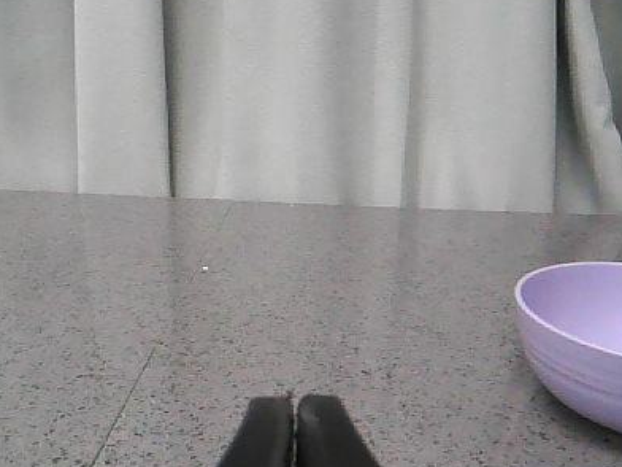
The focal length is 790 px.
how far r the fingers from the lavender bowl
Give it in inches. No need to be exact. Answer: approximately 15 inches
